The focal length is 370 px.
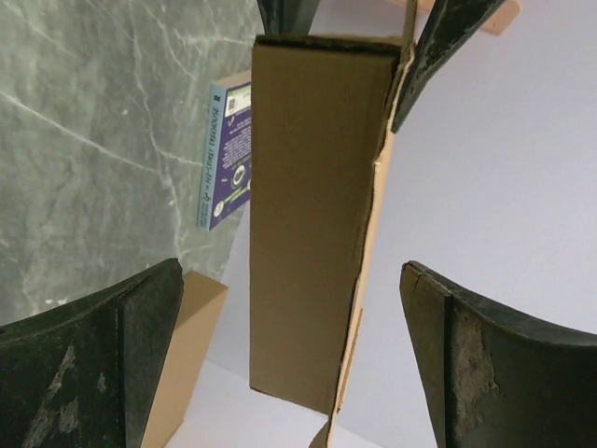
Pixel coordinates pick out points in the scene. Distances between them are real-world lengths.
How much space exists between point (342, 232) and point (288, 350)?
0.253ft

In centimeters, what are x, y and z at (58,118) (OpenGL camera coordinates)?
(-15.7, 6.6, -23.1)

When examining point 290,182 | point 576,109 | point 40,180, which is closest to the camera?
point 290,182

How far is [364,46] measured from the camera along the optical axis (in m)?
0.107

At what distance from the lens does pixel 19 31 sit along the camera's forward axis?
189 millimetres

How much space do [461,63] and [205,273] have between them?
1.713ft

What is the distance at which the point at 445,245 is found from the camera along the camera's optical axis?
610mm

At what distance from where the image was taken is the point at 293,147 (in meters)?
0.127

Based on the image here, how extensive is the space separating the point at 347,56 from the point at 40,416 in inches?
4.44

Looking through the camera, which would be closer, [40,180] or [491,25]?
[40,180]

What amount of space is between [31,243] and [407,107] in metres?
0.258

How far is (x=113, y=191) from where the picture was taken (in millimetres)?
309

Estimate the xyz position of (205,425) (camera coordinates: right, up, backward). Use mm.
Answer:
(-170, -347, -620)

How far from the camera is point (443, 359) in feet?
0.340

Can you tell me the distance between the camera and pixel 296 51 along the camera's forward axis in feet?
0.368

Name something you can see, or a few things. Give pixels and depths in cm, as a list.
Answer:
- box [312,215]: 13.9 cm

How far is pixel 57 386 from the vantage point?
7.1cm

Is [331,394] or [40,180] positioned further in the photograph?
[40,180]
